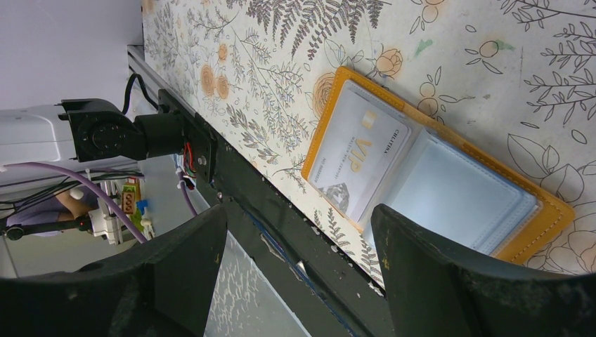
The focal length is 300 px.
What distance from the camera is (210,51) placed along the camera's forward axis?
365mm

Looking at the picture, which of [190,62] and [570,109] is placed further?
[190,62]

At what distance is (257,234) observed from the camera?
360 mm

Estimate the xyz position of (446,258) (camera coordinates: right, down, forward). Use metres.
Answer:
(0.038, 0.023, 0.078)

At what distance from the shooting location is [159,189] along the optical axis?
0.667m

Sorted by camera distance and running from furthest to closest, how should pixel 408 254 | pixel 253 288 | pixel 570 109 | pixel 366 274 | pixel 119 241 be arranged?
pixel 119 241, pixel 253 288, pixel 366 274, pixel 570 109, pixel 408 254

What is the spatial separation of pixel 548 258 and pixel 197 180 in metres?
0.431

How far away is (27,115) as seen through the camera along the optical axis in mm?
328

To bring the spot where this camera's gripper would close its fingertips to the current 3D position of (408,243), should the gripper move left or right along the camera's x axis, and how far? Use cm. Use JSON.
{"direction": "right", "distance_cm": 3.6}

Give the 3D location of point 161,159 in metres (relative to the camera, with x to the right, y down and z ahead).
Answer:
(-0.281, -0.025, 0.609)

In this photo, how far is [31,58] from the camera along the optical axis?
0.544 meters

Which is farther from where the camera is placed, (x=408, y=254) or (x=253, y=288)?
(x=253, y=288)

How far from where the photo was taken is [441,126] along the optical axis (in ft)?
0.577

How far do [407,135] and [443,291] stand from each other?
0.124 m

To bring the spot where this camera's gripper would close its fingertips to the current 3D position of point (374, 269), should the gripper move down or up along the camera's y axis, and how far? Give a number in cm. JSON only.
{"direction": "down", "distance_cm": 5.9}

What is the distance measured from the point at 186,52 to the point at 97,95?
0.360m

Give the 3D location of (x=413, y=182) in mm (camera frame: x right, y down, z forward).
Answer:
(69, 7, 185)

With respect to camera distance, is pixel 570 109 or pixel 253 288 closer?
pixel 570 109

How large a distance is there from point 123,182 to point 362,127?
78.9cm

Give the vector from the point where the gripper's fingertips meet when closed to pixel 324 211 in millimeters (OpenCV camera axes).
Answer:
(21, 17, 119)

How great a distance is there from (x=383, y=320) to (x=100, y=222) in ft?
4.408

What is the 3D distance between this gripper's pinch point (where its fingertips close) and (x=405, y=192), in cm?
7.8

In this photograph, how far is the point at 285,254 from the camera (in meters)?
0.326

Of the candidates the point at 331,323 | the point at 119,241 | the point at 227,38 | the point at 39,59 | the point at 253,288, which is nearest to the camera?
the point at 331,323

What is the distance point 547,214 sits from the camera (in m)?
0.143

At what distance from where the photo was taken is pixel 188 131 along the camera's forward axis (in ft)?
1.455
